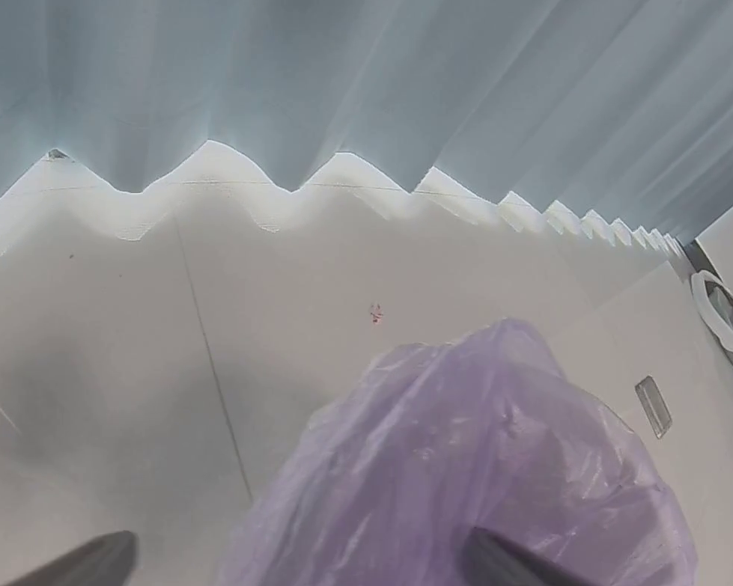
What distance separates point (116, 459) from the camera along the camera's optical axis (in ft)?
0.823

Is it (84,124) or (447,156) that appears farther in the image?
(447,156)

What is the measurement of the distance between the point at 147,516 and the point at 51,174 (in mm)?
426

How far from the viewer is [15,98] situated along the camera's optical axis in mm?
261

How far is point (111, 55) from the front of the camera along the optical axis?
259 mm

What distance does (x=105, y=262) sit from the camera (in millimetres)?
348

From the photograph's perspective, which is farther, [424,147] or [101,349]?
[424,147]

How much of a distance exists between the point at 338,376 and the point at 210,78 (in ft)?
1.167

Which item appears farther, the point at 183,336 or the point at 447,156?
the point at 447,156

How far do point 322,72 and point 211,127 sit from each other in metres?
0.167

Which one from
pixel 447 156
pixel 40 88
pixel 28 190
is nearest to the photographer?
pixel 40 88

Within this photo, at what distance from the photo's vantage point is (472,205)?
0.775 m

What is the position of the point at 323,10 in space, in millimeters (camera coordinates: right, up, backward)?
(-30, 278, -336)

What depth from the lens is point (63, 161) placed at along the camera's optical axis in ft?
1.301

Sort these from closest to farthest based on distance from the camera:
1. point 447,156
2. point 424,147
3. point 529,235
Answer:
point 424,147, point 447,156, point 529,235

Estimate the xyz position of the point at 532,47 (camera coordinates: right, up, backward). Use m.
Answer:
(0.264, 0.375, -0.538)

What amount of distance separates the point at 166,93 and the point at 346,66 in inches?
7.00

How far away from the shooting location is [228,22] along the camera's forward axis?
341 millimetres

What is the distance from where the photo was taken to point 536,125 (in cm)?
62.4

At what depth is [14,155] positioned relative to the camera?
294mm

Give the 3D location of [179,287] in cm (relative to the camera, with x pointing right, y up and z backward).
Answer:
(-19.4, 0.9, -37.4)

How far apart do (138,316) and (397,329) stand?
0.982ft

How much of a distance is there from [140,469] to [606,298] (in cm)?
97.0
